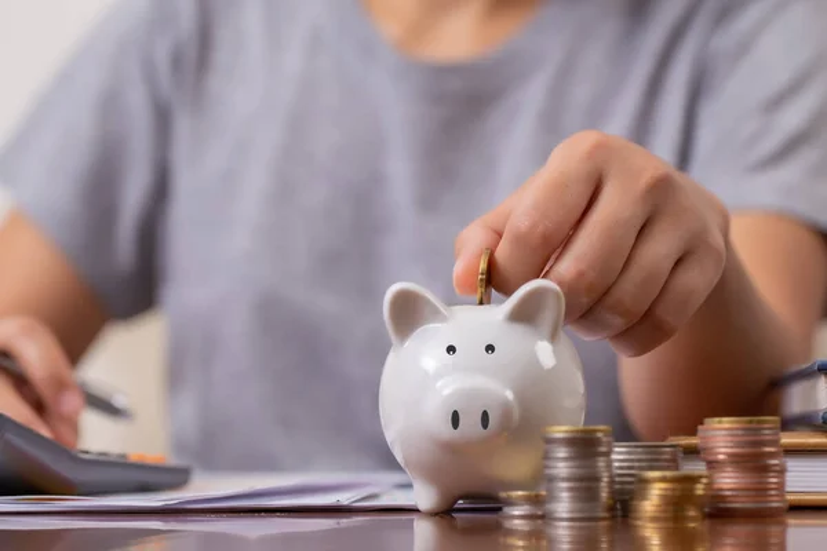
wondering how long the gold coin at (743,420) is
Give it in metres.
0.025 metres, roughly.
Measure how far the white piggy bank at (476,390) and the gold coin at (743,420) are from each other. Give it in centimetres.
Looks like 8.8 centimetres.
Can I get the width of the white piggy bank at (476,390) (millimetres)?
roughly 69 millimetres
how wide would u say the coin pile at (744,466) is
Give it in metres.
About 0.025 metres.
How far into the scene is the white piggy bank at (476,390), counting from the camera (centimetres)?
Approximately 47.7 centimetres.
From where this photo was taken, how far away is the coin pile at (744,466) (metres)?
Roughly 0.477 metres from the viewpoint.
